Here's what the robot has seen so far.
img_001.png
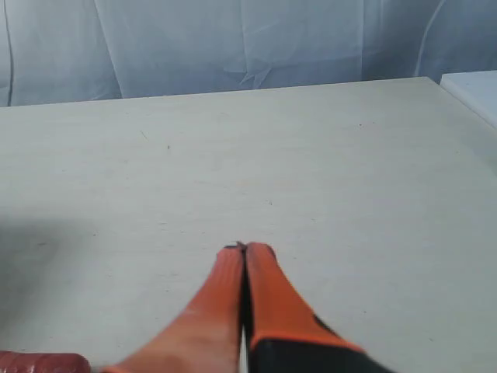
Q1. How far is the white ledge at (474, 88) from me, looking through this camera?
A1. Approx. 59.6 centimeters.

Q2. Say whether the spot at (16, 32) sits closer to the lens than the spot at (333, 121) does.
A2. No.

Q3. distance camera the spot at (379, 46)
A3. Approx. 69.1 centimeters.

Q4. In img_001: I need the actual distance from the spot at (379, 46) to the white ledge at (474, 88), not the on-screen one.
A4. Approx. 17.7 centimeters.

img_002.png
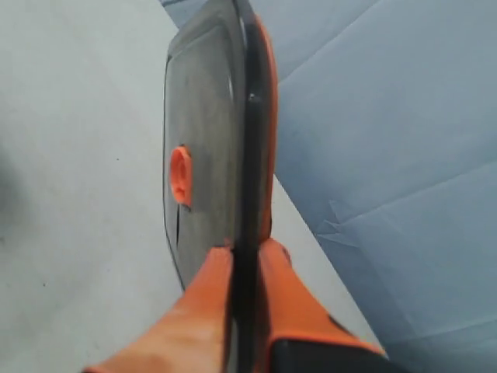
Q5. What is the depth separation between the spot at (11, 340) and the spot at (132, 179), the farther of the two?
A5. Approx. 12.8 centimeters.

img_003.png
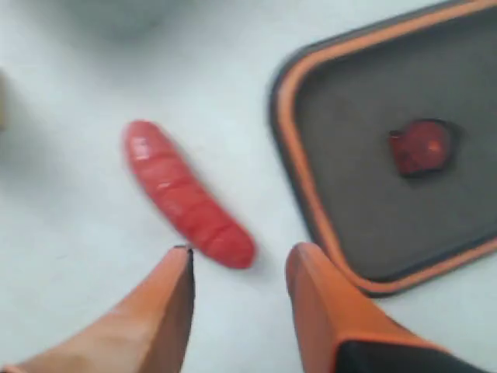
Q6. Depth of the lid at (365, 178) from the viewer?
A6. Approx. 23.6 centimeters.

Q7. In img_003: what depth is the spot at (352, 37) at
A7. Approx. 22.7 centimeters.

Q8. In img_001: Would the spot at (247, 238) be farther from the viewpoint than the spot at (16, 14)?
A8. No.

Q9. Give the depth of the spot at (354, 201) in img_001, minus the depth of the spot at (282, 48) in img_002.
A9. -14.3 centimeters.

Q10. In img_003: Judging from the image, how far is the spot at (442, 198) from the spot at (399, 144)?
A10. Approx. 4.9 centimeters.

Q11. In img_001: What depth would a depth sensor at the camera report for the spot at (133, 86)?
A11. Approx. 71.0 centimeters.

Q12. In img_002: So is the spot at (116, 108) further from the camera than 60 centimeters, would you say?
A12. No.

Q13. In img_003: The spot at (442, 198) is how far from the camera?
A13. Approx. 24.8 centimeters.

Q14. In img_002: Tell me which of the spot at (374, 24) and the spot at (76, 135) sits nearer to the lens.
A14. The spot at (76, 135).

